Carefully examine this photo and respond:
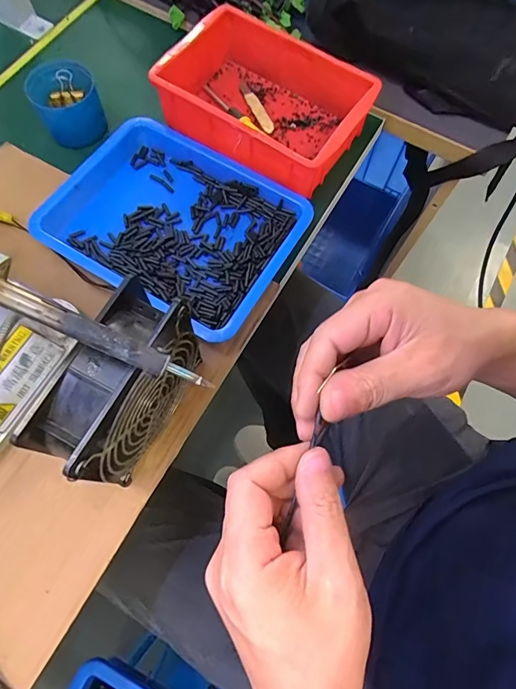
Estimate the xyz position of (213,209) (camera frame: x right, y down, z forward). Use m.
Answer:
(-0.045, -0.135, 0.419)

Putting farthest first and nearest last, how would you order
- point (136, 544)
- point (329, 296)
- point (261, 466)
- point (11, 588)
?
point (329, 296)
point (136, 544)
point (11, 588)
point (261, 466)

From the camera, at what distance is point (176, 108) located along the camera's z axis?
41.5 centimetres

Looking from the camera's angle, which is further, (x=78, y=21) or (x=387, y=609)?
(x=78, y=21)

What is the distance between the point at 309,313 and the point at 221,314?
20.4 centimetres

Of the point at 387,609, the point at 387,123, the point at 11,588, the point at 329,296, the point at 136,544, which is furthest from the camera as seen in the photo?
the point at 329,296

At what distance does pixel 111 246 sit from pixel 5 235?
0.334 ft

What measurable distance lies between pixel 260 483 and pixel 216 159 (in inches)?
12.99

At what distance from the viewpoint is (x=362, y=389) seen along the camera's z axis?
22.5 cm

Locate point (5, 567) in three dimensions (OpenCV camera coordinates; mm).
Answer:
(-187, 165, 309)

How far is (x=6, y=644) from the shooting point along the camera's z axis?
0.292 meters

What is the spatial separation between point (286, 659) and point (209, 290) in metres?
0.281

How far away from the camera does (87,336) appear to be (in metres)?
0.217

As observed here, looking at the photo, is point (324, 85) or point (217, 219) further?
point (324, 85)

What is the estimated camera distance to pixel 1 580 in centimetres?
30.6

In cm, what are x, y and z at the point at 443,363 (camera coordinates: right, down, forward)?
(10.3, 1.1, 23.3)

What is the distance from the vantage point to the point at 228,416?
42.94 inches

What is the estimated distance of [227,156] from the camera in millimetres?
426

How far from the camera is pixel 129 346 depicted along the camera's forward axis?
22.2 cm

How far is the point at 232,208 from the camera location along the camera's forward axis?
0.422 m

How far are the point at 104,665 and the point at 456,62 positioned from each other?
2.518 ft

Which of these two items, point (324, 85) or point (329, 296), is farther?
point (329, 296)

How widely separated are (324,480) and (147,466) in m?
0.169
